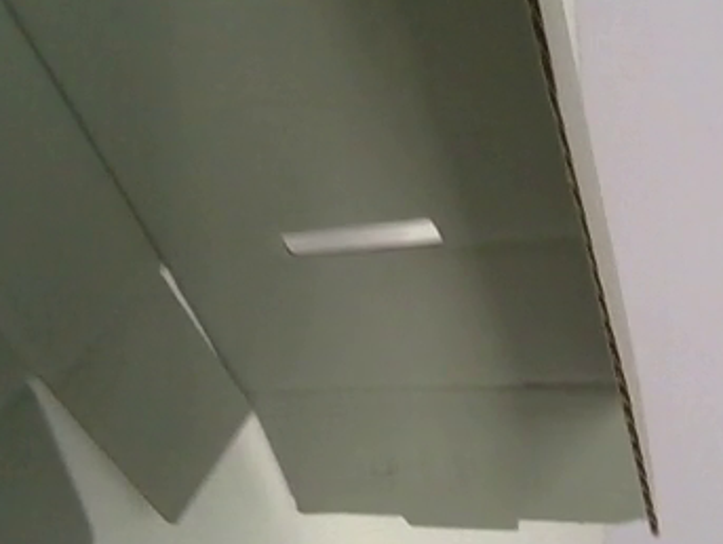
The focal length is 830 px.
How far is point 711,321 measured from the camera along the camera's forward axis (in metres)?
0.464

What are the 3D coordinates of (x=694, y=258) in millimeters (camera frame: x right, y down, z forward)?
(192, -8, 461)

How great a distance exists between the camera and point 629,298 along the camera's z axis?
1.595 feet

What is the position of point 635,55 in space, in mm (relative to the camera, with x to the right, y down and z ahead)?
(153, -121, 453)

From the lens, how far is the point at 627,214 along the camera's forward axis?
1.561 feet

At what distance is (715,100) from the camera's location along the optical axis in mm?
437

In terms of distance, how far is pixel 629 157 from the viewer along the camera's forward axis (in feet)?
1.533

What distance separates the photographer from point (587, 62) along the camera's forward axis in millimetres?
468

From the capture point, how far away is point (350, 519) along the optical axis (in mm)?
266

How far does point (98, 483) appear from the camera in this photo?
17.6cm

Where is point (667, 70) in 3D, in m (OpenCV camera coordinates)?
(0.169, -0.111, 0.446)

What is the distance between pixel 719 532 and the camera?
0.489m
